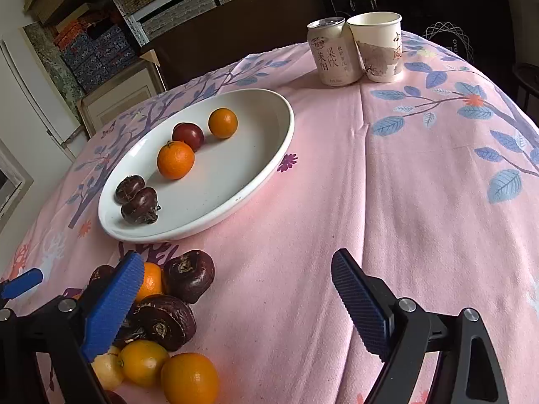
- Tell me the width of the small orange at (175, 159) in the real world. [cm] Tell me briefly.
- It's about 4.2 centimetres across.
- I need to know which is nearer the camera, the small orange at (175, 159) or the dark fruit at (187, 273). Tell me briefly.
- The closer one is the dark fruit.
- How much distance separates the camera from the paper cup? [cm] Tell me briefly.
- That's 22.6 centimetres.
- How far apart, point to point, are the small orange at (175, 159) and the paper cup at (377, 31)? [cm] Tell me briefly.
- ~27.8 centimetres
